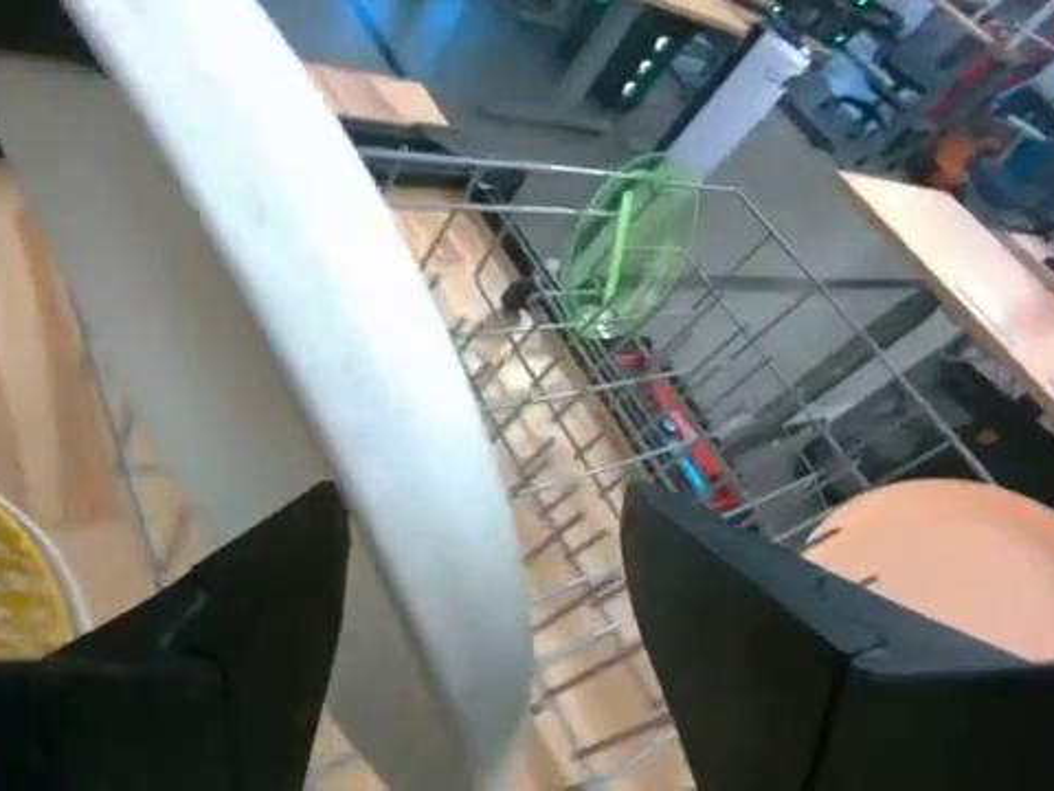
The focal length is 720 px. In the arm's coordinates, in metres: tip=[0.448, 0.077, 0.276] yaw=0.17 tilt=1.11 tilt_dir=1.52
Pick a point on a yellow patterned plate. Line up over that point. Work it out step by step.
Yellow patterned plate: pixel (14, 614)
Going straight down, the gripper lands: below the picture
Error right in the picture ≈ -0.095 m
Error up in the picture ≈ 0.064 m
Picture right, in the arm's axes = (cos(yaw), sin(yaw)) = (cos(0.17), sin(0.17)) = (0.986, 0.169)
Picture up, in the arm's axes = (-sin(yaw), cos(yaw)) = (-0.169, 0.986)
Move = error right * picture right + error up * picture up = -0.095 * (0.986, 0.169) + 0.064 * (-0.169, 0.986) = (-0.104, 0.047) m
Target = tip + move = (0.448, 0.077) + (-0.104, 0.047) = (0.344, 0.124) m
Length of the move = sqrt((-0.104)^2 + 0.047^2) = 0.114 m
Lined up before the move (within 0.02 m)? 0.114 >= 0.02, so no
